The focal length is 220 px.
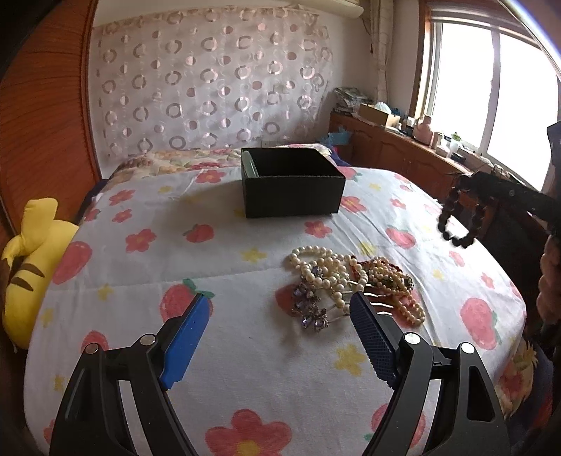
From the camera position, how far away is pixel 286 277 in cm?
20.4

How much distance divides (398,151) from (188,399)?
1.755m

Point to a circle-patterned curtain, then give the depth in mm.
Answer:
(210, 81), 1472 mm

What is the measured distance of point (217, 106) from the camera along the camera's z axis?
1656mm

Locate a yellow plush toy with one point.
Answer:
(28,267)

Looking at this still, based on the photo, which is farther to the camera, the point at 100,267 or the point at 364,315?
the point at 100,267

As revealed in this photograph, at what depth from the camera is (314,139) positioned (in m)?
2.123

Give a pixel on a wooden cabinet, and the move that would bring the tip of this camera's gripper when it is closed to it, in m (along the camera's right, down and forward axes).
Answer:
[403, 154], offset (0.916, -0.657, 1.195)

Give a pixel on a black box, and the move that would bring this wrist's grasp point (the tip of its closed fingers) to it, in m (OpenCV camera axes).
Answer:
(293, 182), offset (0.016, -0.101, 0.118)

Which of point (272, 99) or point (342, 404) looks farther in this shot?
point (272, 99)

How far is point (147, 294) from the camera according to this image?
169 mm

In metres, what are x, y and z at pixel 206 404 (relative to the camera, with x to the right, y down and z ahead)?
(-0.049, 0.112, 0.107)

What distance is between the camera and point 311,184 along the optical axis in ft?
0.838

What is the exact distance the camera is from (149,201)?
292mm

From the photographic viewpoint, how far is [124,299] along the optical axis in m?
0.159

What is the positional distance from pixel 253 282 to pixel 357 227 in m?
0.162

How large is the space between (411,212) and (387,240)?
126mm

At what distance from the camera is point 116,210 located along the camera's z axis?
26.7 cm

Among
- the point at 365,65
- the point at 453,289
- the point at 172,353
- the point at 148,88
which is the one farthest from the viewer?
the point at 365,65

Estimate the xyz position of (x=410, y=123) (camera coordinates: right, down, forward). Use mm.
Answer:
(1153, -1017, 1458)

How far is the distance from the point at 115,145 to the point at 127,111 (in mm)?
348
